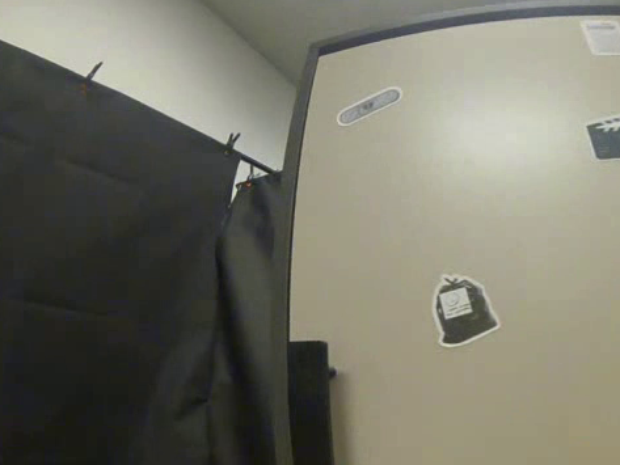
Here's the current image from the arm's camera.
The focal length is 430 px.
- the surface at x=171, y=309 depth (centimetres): 119.9
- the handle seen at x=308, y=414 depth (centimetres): 25.3
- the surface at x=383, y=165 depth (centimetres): 33.1
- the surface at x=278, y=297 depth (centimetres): 33.1
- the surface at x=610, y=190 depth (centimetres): 23.0
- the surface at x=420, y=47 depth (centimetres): 37.0
